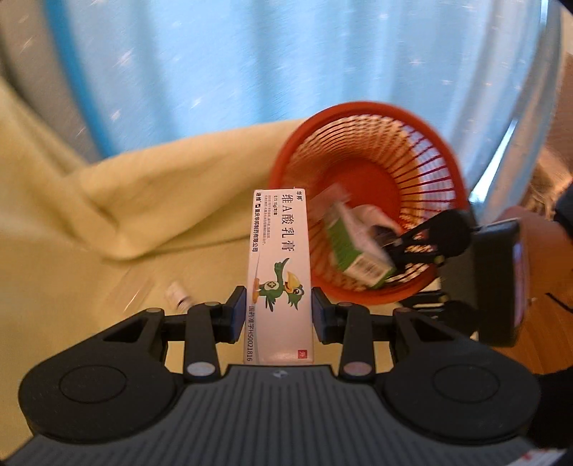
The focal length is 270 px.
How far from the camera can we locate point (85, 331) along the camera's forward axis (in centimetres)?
28.3

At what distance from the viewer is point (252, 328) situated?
0.129 meters

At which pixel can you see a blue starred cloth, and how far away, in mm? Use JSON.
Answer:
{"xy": [251, 61], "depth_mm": 372}

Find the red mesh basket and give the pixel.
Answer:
(423,136)

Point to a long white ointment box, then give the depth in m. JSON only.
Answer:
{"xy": [279, 265], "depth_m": 0.147}

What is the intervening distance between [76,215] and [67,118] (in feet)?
0.578

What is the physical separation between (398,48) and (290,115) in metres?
0.288

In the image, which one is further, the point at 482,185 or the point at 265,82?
the point at 482,185

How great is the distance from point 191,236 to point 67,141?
0.931ft

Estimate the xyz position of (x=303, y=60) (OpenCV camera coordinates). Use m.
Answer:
(0.038, -0.305, 0.402)

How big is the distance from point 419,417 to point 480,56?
2.691 ft

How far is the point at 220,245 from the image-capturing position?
0.423 metres

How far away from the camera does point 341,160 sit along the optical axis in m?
0.395

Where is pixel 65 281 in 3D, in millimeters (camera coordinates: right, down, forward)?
(-289, 64, 268)

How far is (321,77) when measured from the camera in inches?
17.46

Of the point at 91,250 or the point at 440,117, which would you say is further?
the point at 440,117

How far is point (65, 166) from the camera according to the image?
32.1cm

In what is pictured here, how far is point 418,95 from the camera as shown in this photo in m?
0.510

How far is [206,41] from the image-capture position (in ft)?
1.043

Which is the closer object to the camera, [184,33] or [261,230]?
[261,230]
